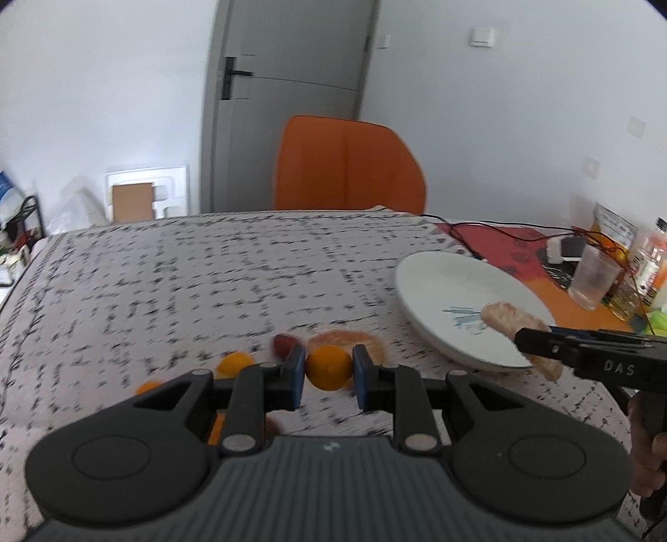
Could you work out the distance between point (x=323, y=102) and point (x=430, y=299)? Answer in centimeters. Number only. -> 158.8
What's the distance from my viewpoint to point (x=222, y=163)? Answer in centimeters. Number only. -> 153.0
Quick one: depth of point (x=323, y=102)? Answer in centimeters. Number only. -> 155.8
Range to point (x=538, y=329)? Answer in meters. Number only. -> 0.190
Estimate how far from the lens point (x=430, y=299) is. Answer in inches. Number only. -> 13.9
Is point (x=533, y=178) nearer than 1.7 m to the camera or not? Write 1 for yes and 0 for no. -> 1
